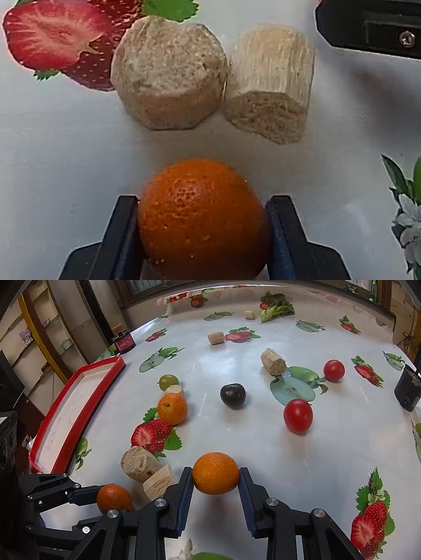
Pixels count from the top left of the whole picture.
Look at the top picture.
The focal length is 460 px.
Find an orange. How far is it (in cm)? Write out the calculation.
Pixel: (203, 227)
Opposite edges: (139, 239), (266, 217)
Apparent size = √((266 - 139)² + (239 - 217)²) = 129 px
True size ≈ 3.0 cm
Depth = focal length × true size / apparent size = 460 × 3.0 / 129 = 10.7 cm
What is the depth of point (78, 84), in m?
0.154
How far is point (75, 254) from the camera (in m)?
0.094
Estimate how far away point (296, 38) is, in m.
0.148
